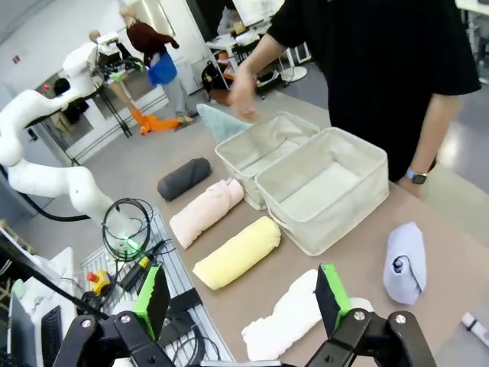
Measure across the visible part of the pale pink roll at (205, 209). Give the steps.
True span ≈ 8.9 cm
Edges: (196, 198), (216, 221)
Apparent span = √((216 − 196)² + (221 − 198)²) = 30 px
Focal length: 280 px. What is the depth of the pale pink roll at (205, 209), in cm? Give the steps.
Distance from the camera = focal length × true span ÷ apparent span = 280 × 8.9 ÷ 30 = 83.1 cm
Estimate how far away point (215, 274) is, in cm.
62.5
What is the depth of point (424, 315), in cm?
44.1
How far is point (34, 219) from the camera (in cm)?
350.8
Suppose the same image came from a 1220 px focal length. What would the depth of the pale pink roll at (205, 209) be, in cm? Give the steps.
Distance from the camera = focal length × true span ÷ apparent span = 1220 × 8.9 ÷ 30 = 361.9 cm
